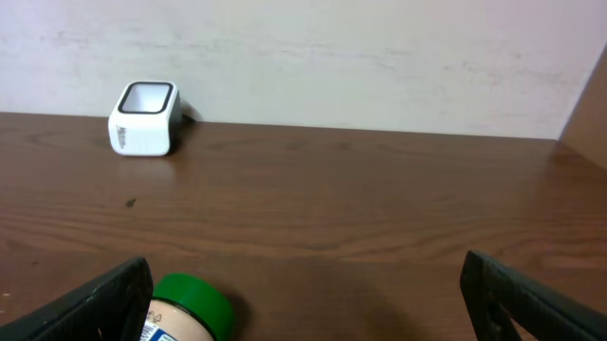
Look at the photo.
Lining my fingers up with the jar takes a sideways move of 7 centimeters left.
The approach-axis offset between the TCP and the jar is 7 centimeters.
In the gripper's camera frame, the direction toward the jar is down.
